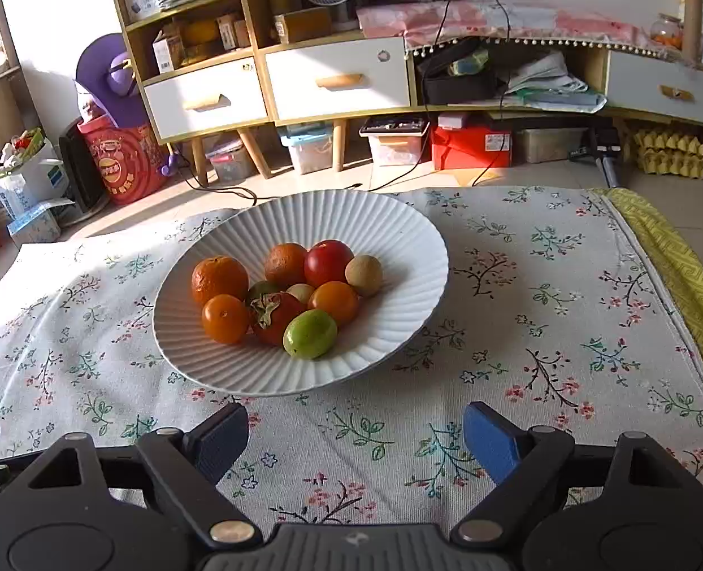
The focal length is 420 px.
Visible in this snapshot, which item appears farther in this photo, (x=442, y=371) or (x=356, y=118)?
(x=356, y=118)

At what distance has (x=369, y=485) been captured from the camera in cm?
20.1

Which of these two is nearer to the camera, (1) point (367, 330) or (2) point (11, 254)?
(1) point (367, 330)

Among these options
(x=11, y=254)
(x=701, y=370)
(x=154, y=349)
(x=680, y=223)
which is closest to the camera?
(x=701, y=370)

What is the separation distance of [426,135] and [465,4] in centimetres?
40.6

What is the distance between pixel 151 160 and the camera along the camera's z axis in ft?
4.311

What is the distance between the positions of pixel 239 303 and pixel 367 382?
93 mm

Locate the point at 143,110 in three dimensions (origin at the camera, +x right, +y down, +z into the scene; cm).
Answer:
(-67.5, -57.8, 116.9)

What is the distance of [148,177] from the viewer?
4.344 feet

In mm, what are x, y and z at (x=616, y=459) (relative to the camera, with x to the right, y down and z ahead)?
(54, 35, 68)

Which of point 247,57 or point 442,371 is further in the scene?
point 247,57

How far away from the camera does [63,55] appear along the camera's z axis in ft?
3.870

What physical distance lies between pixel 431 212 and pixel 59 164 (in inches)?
60.57

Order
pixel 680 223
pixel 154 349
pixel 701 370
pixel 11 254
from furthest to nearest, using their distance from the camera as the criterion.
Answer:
1. pixel 11 254
2. pixel 680 223
3. pixel 154 349
4. pixel 701 370

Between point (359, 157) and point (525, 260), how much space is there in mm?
994

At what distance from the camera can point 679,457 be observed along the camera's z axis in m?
0.166

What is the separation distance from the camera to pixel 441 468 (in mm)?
198

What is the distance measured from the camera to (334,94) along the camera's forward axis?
1038 mm

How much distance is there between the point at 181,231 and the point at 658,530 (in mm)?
466

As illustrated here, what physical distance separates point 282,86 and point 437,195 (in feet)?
2.687

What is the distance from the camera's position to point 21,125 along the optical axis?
1.359m

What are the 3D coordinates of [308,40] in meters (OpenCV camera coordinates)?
(-0.108, -0.622, 0.936)

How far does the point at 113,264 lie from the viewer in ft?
1.348
